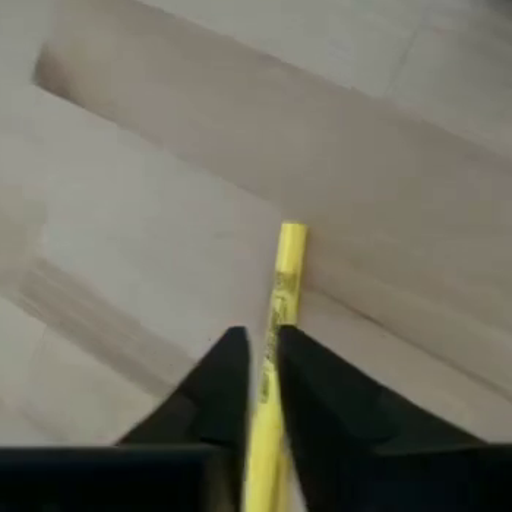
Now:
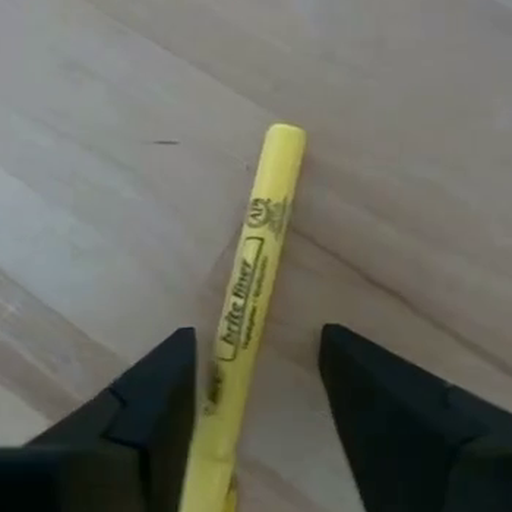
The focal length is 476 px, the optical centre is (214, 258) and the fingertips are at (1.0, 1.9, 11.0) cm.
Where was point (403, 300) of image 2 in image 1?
[385, 326]
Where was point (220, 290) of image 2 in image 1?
[264, 328]
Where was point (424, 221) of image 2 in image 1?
[396, 275]
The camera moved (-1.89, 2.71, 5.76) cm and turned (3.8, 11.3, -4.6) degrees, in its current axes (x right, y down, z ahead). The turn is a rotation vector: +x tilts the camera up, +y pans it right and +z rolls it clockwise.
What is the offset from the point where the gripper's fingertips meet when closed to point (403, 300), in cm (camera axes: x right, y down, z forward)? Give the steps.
Match in image 1: (385, 326)
Lens distortion: small
Without the rotation = (385, 326) rotated by (-3.8, -11.3, 4.6) degrees = (279, 364)
Parallax in x = 279 − 403 = -124 px
Pixels from centre = 279 − 214 = 65 px
Depth = (focal length × move right − pixels from centre × move ahead) ÷ parallax = (476 × (-1.89) − 65 × 5.76) ÷ (-124) = (-899.64 − 374.4) ÷ (-124) = -1274.04 ÷ (-124) = 10.3 cm
Right of the camera = (x − centre x) × depth ÷ focal length = (403 − 214) × 10.3 ÷ 476 = 4.1 cm
Down from the camera = (y − centre y) × depth ÷ focal length = (300 − 258) × 10.3 ÷ 476 = 0.9 cm
From the fingertips = (right, down, depth) − fingertips = (4.1, 0.9, 10.3) − (1.0, 1.9, 11.0) = (3.1, -1.0, -0.7) cm
Between the fingers? maybe
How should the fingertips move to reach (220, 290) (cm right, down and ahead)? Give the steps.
Match in image 1: (264, 328)
Lens distortion: small
Without the rotation = (264, 328) rotated by (-3.8, -11.3, 4.6) degrees = (163, 361)
Parallax in y = 361 − 290 = 71 px
Pixels from centre = 361 − 258 = 103 px
Depth = (focal length × move down − pixels from centre × move ahead) ÷ parallax = (476 × 2.71 − 103 × 5.76) ÷ 71 = (1289.96 − 593.28) ÷ 71 = 696.68 ÷ 71 = 9.8 cm
Right of the camera = (x − centre x) × depth ÷ focal length = (220 − 214) × 9.8 ÷ 476 = 0.1 cm
Down from the camera = (y − centre y) × depth ÷ focal length = (290 − 258) × 9.8 ÷ 476 = 0.7 cm
From the fingertips = (right, down, depth) − fingertips = (0.1, 0.7, 9.8) − (1.0, 1.9, 11.0) = (-0.9, -1.2, -1.2) cm
Between the fingers? maybe
